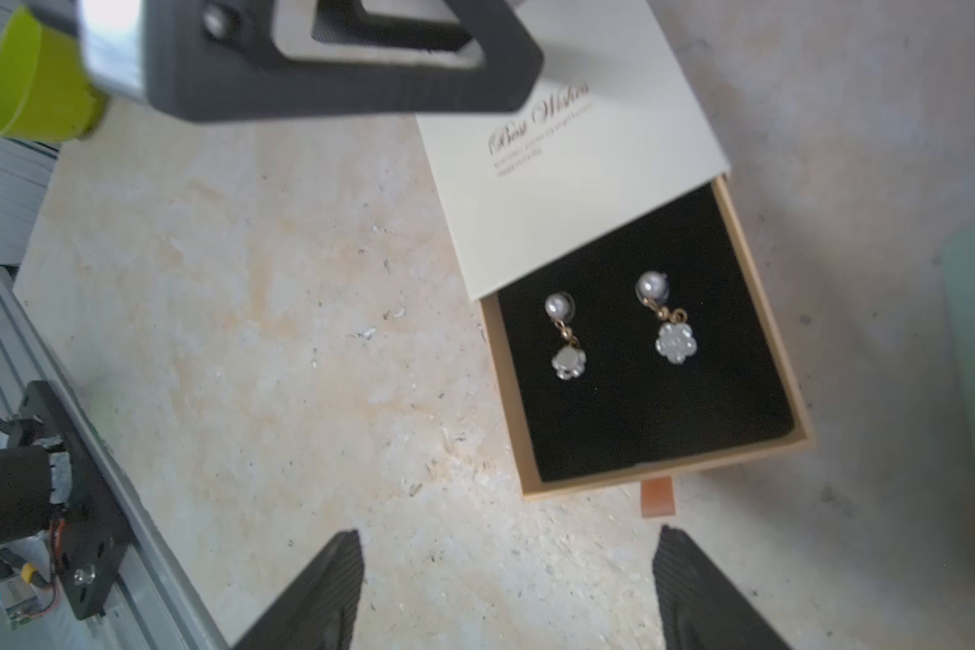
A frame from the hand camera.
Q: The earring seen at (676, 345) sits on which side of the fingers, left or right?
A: right
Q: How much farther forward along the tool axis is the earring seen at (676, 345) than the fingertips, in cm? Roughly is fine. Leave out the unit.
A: 5
